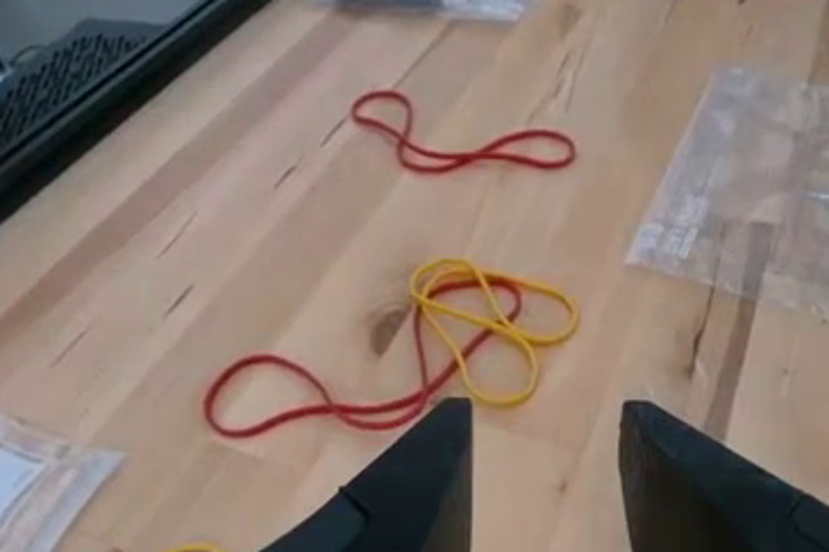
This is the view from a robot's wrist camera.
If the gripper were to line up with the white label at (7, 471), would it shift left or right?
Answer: Left.
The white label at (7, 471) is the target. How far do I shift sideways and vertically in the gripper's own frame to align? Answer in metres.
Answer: 0.184 metres to the left, then 0.091 metres down.
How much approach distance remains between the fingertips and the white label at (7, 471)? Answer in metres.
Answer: Roughly 0.135 metres.
